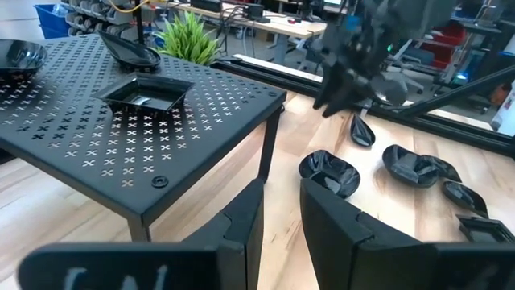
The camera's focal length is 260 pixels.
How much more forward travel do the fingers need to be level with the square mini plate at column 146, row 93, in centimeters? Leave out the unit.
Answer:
14.9
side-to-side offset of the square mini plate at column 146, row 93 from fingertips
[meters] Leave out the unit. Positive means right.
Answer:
-0.117
